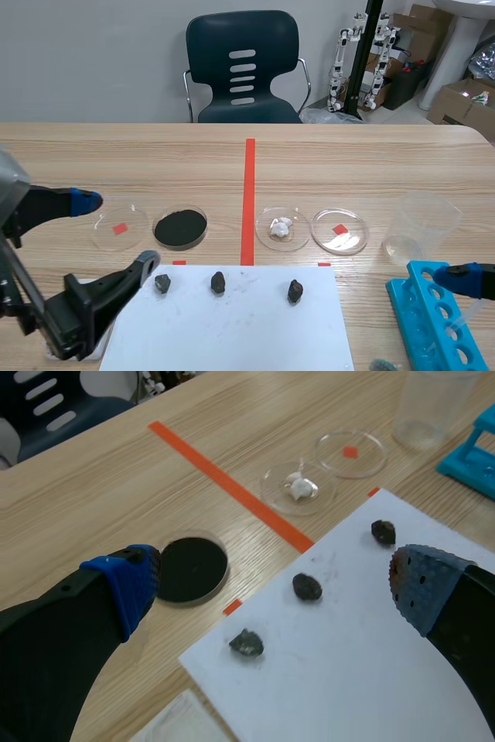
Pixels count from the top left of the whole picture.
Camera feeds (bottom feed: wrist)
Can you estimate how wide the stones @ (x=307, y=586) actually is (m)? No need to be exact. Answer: About 0.03 m.
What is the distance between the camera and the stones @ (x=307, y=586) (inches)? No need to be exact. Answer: About 11 in.
